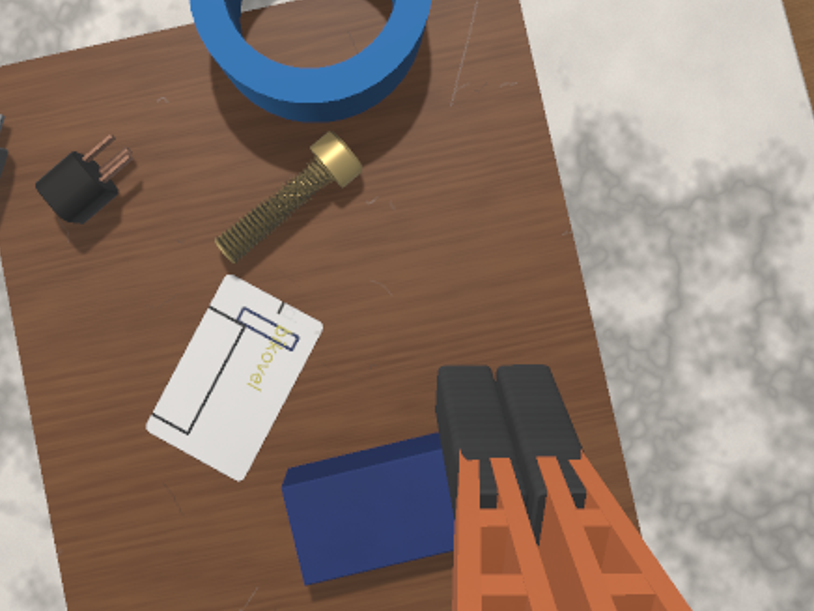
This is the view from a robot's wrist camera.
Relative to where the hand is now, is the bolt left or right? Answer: left
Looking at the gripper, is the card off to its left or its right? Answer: left
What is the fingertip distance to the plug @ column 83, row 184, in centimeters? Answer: 25.3
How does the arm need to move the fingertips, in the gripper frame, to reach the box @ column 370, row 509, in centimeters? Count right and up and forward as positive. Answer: [-1.4, -16.8, +12.9]
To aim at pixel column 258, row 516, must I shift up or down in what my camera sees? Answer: down
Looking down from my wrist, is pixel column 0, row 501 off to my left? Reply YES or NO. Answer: YES
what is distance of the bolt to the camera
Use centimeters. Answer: 35.6
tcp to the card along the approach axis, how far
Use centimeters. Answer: 18.4
